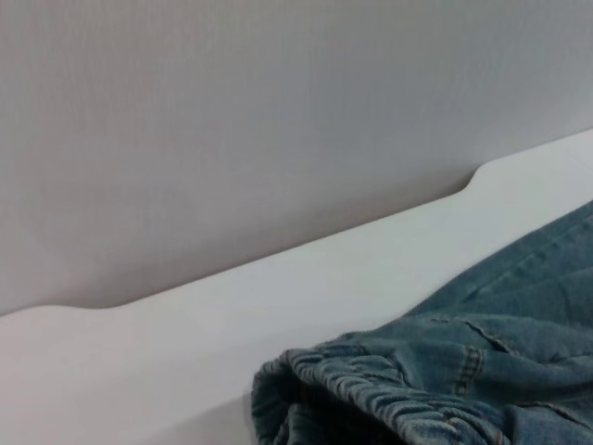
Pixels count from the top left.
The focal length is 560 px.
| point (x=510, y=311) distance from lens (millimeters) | 373 |
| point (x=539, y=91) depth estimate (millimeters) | 499 |
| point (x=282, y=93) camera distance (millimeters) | 370 |
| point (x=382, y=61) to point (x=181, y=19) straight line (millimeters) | 149 |
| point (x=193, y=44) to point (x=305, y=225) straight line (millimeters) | 199 |
